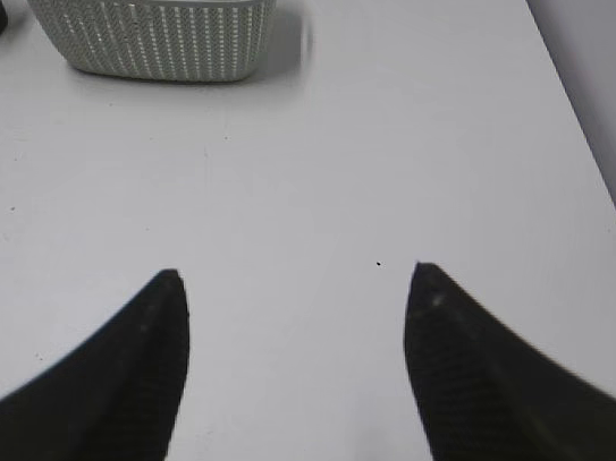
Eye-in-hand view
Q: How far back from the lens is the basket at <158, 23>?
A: That's 41.8 cm.
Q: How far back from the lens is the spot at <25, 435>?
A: That's 6.5 cm.
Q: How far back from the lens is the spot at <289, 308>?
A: That's 36.8 cm.
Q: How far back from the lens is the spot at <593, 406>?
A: That's 7.2 cm.
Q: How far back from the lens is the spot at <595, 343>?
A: That's 36.7 cm.
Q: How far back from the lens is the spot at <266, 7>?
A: That's 42.5 cm.
